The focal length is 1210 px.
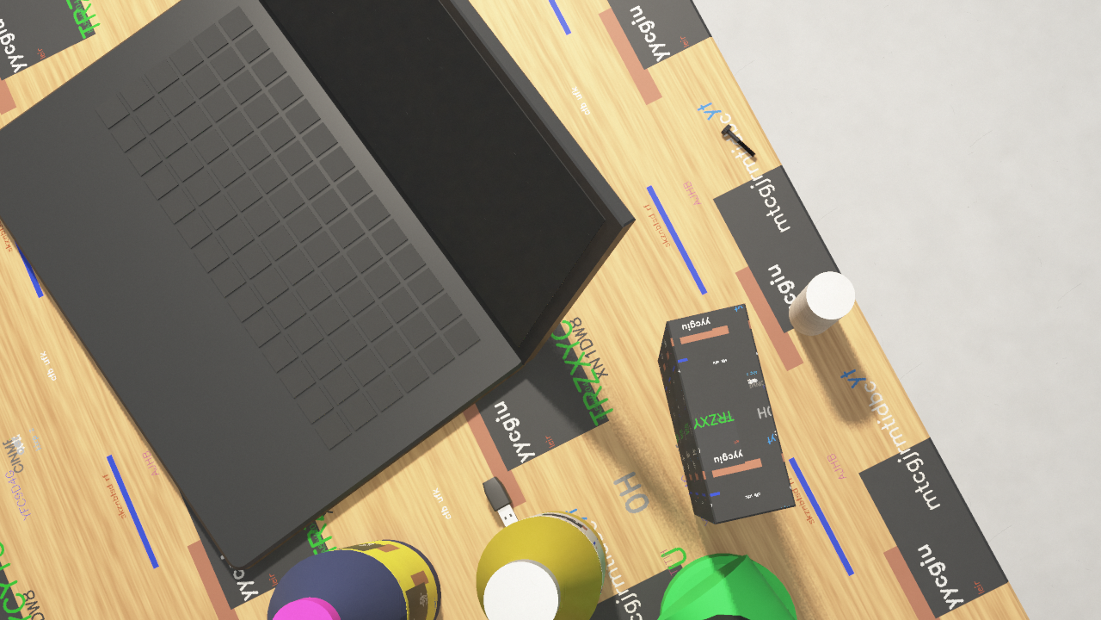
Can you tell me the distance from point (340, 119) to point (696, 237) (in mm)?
231

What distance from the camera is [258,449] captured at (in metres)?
0.72

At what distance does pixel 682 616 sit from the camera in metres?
0.59

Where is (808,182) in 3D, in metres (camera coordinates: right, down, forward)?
(0.355, -0.175, 1.662)

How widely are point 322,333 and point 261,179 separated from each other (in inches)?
4.10

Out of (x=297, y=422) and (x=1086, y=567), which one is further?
(x=1086, y=567)

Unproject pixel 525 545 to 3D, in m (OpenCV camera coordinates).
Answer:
(-0.012, 0.107, 0.547)

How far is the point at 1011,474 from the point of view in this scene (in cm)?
158.9

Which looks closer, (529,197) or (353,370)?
(529,197)

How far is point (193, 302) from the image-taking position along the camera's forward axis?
0.74 m

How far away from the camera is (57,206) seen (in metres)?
0.75

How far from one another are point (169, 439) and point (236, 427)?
1.65 inches

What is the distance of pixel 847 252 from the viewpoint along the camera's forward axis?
1645mm

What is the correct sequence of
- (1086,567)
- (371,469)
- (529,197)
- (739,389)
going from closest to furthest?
(739,389) < (529,197) < (371,469) < (1086,567)

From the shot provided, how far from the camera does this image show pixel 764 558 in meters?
0.70

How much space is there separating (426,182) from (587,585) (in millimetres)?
258

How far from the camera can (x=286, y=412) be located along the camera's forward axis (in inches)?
28.44
